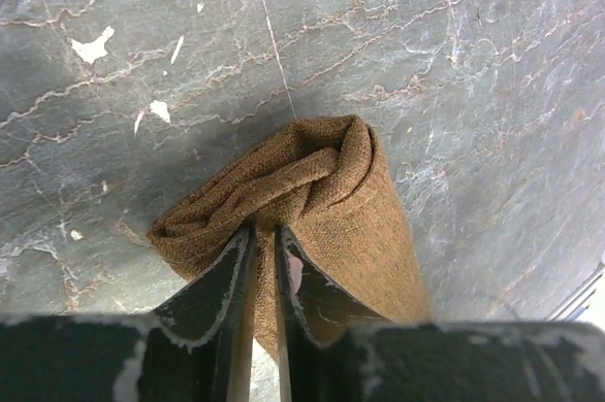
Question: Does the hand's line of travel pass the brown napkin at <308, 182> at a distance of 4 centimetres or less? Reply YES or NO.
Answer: YES

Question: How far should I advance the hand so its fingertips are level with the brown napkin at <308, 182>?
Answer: Roughly 11 millimetres.

